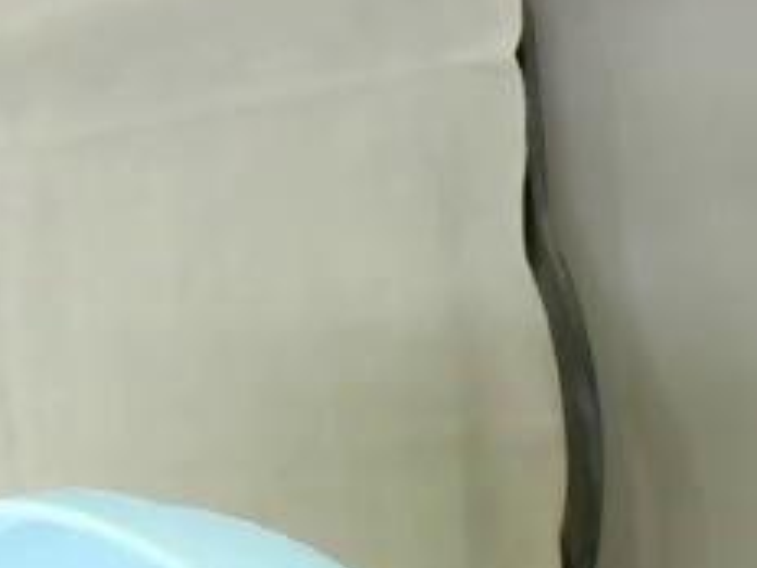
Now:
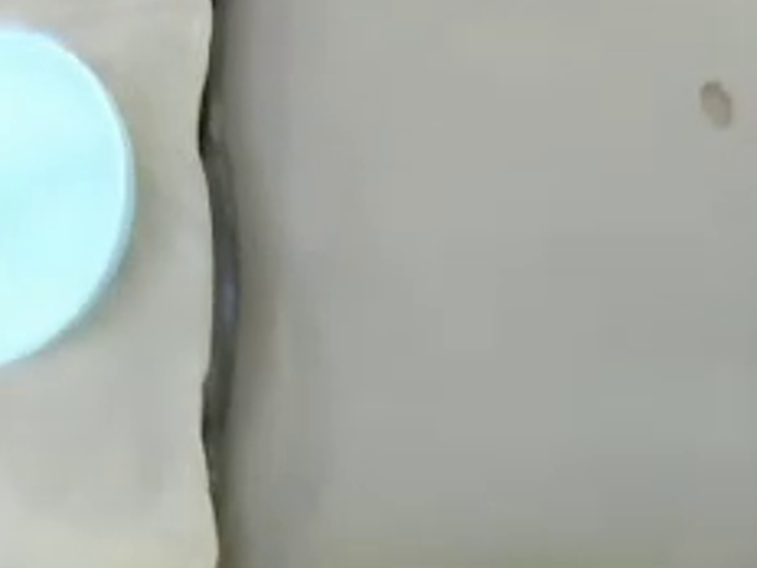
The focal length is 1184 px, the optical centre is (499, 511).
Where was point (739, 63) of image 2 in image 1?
out of view
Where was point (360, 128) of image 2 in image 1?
[712, 211]
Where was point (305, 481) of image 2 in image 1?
out of view
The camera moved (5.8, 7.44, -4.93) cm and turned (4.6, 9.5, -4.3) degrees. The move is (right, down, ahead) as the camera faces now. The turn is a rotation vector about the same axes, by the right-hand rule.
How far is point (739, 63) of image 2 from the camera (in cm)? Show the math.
Match in image 1: out of view, so can't triangulate
Depth by eye: about 37.6 cm
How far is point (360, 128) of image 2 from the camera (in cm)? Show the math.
Match in image 1: (712, 211)
Lens distortion: too large to triangulate
Depth by eye: about 38.9 cm
